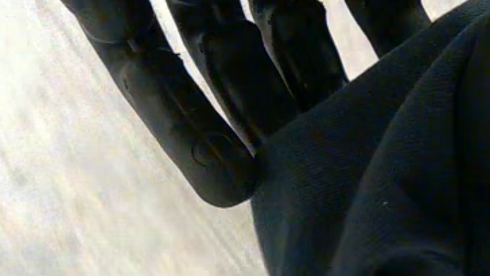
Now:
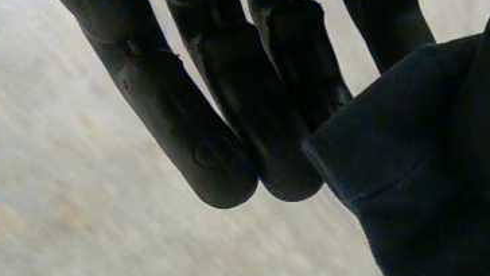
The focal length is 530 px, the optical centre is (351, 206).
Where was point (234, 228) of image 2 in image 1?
out of view
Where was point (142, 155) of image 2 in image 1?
[59, 250]
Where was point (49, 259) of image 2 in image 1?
out of view
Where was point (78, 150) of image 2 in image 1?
out of view
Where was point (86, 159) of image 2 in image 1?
out of view
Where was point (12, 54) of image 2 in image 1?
out of view
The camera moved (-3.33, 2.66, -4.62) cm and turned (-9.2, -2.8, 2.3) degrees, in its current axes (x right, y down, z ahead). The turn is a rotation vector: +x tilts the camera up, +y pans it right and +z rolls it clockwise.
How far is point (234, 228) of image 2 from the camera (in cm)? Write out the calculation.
Same point in image 1: out of view, so can't triangulate
Estimated depth ≈ 63.8 cm
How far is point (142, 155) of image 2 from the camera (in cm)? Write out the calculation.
Same point in image 1: (59, 250)
Lens distortion: small
With the camera's turn undone = (59, 250) rotated by (9.2, 2.8, -2.3) degrees = (93, 176)
Shift in x = 93 - 142 = -49 px
Pixels from centre = 93 - 351 = -258 px
Depth = (focal length * move right - pixels from centre * move ahead) / shift = (530 * (-3.33) - (-258) * (-4.62)) / (-49) = (-1764.9 - 1191.96) / (-49) = -2956.86 / (-49) = 60.3 cm
